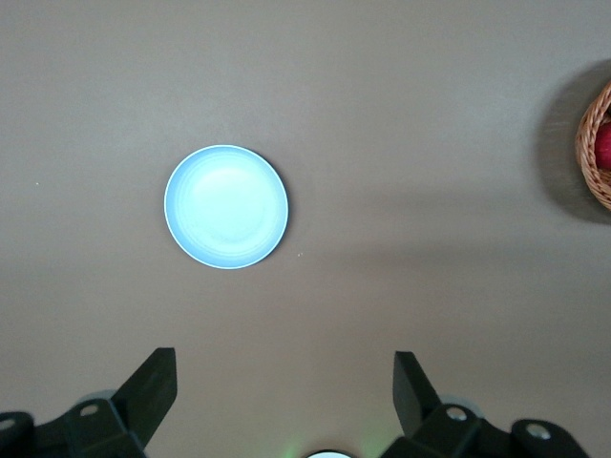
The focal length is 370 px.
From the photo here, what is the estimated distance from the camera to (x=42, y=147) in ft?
1.98

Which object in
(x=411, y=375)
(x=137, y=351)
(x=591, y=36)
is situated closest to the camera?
(x=411, y=375)

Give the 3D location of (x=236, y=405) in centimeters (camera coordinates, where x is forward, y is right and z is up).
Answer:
(68.6, -13.5, -32.1)

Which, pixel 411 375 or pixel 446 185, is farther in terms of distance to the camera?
pixel 446 185

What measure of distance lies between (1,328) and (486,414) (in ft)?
2.95

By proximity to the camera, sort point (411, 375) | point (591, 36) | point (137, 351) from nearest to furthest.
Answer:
point (411, 375)
point (591, 36)
point (137, 351)

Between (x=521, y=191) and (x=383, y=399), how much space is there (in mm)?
433

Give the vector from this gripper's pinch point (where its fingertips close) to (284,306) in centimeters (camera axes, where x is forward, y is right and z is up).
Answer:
(48.0, -3.2, -6.6)

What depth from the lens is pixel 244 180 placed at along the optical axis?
1.958 ft

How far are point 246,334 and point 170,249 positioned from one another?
0.20 meters

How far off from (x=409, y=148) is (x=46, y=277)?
661 mm

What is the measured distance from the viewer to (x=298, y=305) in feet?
2.11

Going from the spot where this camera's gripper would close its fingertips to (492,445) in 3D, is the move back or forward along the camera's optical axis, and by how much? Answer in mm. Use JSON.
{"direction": "back", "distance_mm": 65}

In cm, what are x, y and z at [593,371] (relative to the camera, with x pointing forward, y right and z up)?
(64.9, 50.4, -24.5)

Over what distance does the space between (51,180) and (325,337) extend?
0.54 m

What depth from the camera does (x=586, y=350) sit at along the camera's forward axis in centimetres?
64.2

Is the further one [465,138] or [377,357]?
[377,357]

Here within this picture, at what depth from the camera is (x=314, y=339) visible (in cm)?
65.5

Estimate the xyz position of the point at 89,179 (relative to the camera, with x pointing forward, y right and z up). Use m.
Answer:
(0.611, -0.365, 0.089)

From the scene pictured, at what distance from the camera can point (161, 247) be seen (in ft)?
2.07

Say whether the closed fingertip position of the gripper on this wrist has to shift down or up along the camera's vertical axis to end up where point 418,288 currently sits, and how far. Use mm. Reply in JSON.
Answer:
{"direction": "down", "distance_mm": 32}

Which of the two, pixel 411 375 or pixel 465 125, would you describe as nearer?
pixel 411 375

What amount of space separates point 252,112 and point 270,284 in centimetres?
28.6

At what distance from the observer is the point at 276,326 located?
0.65m

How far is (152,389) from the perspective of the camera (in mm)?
129

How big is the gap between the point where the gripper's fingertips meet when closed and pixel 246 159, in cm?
46.4

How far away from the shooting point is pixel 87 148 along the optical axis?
600 mm
